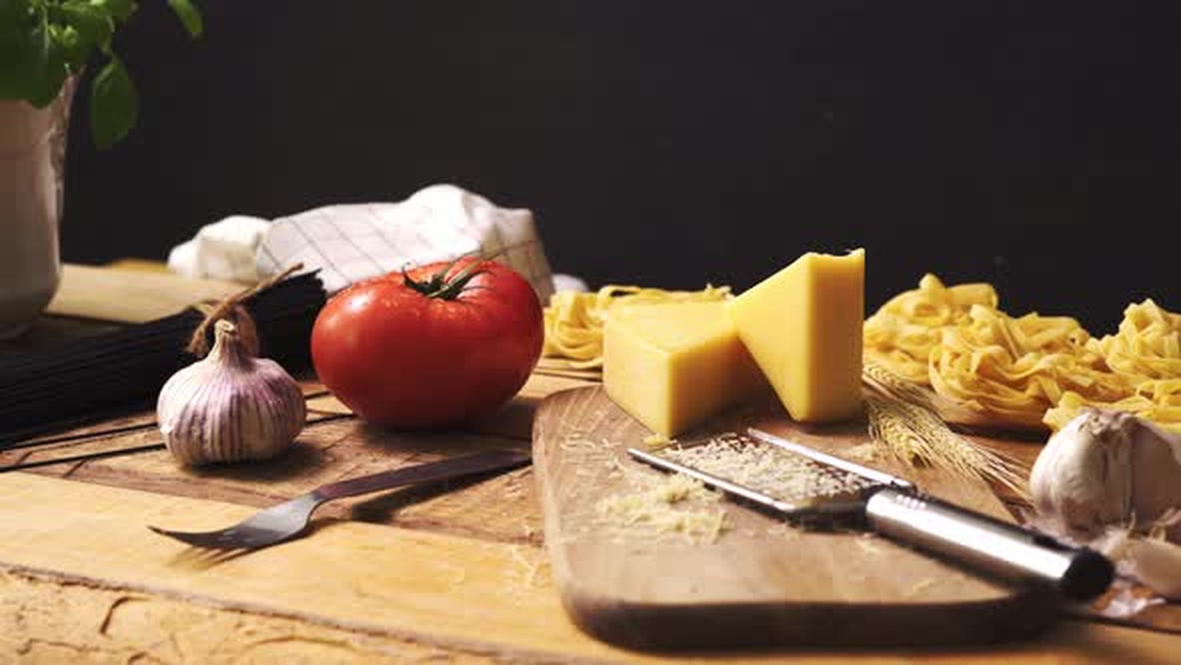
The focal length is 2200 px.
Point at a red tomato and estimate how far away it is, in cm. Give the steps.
Location: (429, 343)
Edge pixels: (315, 365), (541, 321)
Span in the image = sqrt((541 - 315)**2 + (365 - 321)**2) = 230 px
True span ~ 9.8 cm
Depth = focal length * true span / span in the image = 2200 * 9.8 / 230 = 93.7 cm
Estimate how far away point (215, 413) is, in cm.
88.8
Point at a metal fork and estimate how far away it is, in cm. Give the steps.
Location: (353, 487)
Edge pixels: (149, 527), (521, 451)
Span in the image = sqrt((521 - 149)**2 + (527 - 451)**2) = 380 px
True span ~ 14.3 cm
Depth = focal length * true span / span in the image = 2200 * 14.3 / 380 = 82.8 cm
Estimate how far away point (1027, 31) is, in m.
1.576
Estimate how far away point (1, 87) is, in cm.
95.5
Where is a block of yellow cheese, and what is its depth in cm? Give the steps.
Location: (809, 333)
Edge pixels: (801, 257), (817, 421)
Span in the image = sqrt((817 - 801)**2 + (421 - 257)**2) = 165 px
True span ~ 6.8 cm
Depth = focal length * true span / span in the image = 2200 * 6.8 / 165 = 90.7 cm
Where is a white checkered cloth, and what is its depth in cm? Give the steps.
Location: (403, 237)
Edge pixels: (259, 245), (539, 237)
Span in the image = sqrt((539 - 259)**2 + (245 - 237)**2) = 280 px
True span ~ 15.3 cm
Depth = focal length * true span / span in the image = 2200 * 15.3 / 280 = 120.2 cm
